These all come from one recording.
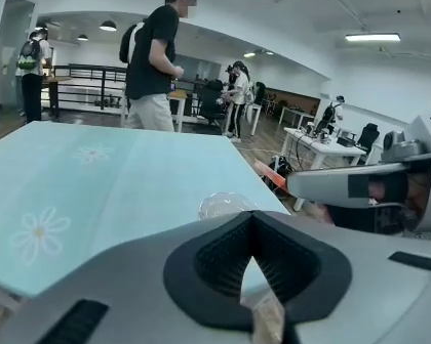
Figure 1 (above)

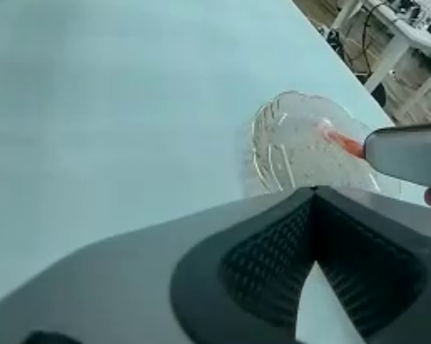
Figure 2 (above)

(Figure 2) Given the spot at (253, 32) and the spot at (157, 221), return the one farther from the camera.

The spot at (253, 32) is more distant.

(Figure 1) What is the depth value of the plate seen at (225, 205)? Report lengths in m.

The plate seen at (225, 205) sits about 0.42 m away.

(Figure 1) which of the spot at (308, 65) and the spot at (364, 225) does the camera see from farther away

Probably the spot at (308, 65).

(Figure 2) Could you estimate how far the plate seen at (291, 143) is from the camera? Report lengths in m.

It's 0.24 m away.

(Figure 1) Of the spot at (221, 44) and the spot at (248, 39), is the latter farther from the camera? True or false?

false

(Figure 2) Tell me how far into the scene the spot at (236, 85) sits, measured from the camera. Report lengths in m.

The camera is 0.27 m from the spot at (236, 85).

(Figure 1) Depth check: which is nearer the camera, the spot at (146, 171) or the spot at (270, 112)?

Closer: the spot at (146, 171)

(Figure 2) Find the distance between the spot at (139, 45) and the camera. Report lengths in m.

Looks like 0.25 m.

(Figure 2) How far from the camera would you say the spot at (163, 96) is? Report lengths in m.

The depth is 0.23 m.

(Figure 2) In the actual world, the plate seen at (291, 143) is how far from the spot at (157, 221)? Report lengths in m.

roughly 0.14 m

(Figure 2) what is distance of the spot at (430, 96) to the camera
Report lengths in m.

Estimated at 2.13 m.

